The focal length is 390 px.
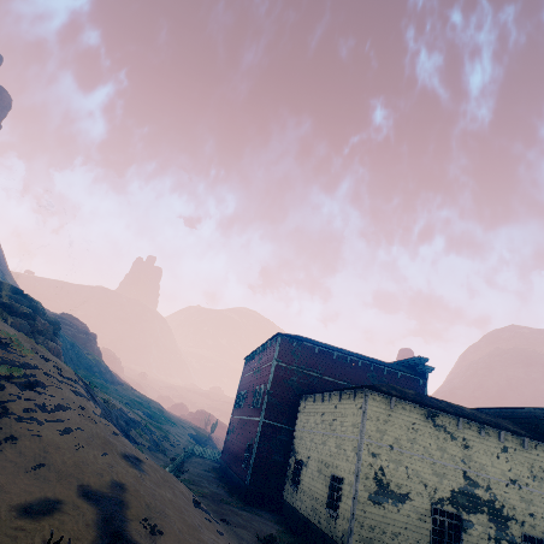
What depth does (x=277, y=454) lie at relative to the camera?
27525 mm

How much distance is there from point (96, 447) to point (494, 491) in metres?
16.8

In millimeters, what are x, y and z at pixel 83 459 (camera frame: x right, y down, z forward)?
(-6807, 6645, 13980)

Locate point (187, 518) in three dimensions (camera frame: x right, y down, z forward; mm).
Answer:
(-3011, 8427, 13961)

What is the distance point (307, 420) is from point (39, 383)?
15447mm

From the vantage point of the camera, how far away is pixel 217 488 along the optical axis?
2879 cm

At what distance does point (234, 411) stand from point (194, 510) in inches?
1068

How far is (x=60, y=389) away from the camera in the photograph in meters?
18.1

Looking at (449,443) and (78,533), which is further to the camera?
(449,443)

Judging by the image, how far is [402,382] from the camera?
1232 inches

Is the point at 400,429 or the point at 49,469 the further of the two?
the point at 400,429

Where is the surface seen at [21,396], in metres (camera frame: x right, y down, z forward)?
(-10.35, 5.07, 15.57)

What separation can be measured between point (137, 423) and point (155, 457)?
820 cm

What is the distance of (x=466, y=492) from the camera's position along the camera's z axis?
59.2ft

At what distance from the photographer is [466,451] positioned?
1860 cm

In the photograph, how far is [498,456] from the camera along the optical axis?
18892 mm

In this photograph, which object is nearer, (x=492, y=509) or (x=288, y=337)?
(x=492, y=509)

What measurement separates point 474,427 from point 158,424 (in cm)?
4407

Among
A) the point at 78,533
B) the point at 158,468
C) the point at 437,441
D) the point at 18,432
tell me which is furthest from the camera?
the point at 437,441

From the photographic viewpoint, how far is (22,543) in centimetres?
907

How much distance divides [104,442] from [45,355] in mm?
7961

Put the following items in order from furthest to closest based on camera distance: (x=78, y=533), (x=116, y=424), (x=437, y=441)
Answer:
(x=116, y=424) → (x=437, y=441) → (x=78, y=533)

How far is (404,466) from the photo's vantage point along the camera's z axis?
17758mm
